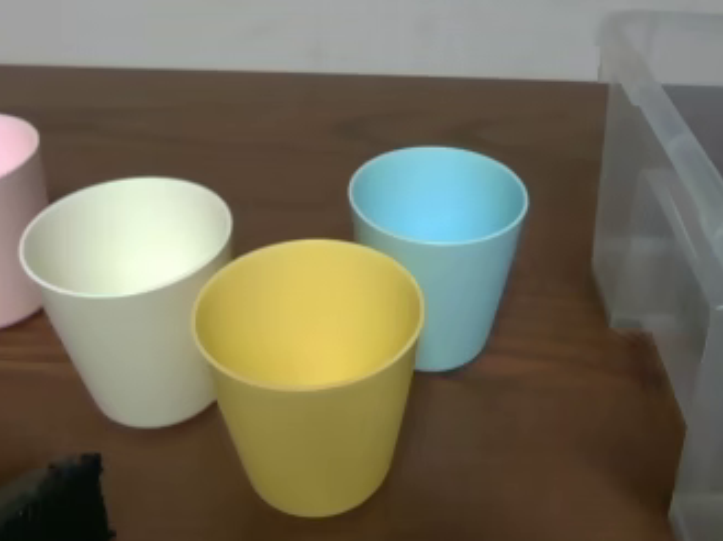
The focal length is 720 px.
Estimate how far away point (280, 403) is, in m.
0.217
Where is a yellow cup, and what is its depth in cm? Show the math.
Position in the image: (308, 311)
Opposite edges: (282, 244), (371, 494)
Span in the image = √((371 - 282)² + (494 - 244)²) = 265 px
Physical span ≈ 10.0 cm
Distance from the camera = focal length × physical span / span in the image = 720 × 10.0 / 265 = 27.2 cm
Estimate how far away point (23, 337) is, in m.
0.337
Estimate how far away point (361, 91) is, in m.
0.579
